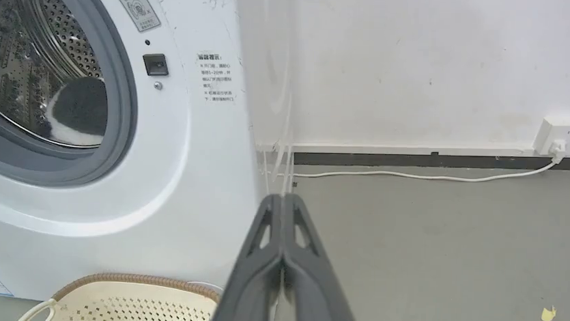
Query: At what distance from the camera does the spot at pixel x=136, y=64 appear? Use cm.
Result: ~34.7 cm.
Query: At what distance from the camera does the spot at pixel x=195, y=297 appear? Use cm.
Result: ~49.1 cm.
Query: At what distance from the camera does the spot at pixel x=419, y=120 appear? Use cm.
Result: ~88.7 cm.
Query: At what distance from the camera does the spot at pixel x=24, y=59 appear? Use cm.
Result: ~55.7 cm.
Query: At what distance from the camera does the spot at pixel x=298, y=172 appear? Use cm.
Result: ~98.2 cm.
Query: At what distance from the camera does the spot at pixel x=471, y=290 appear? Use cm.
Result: ~64.3 cm.
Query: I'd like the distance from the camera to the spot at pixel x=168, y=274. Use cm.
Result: ~50.7 cm.
